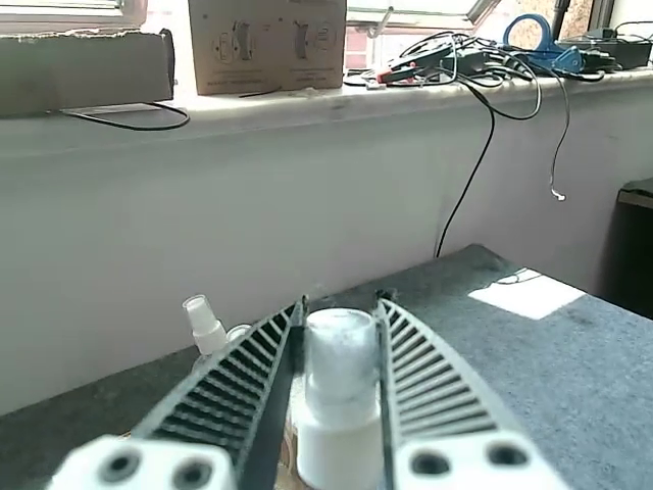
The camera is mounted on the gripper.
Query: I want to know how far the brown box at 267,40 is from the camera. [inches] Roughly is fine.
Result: 19in or so.
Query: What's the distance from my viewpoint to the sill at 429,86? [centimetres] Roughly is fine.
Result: It's roughly 58cm from the lens.
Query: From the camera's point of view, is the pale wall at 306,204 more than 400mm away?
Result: yes
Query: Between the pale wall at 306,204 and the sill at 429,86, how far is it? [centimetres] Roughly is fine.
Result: My estimate is 22cm.
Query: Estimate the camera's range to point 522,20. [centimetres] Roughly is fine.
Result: 77cm from the camera.
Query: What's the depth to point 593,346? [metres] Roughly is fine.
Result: Roughly 0.53m from the viewpoint.
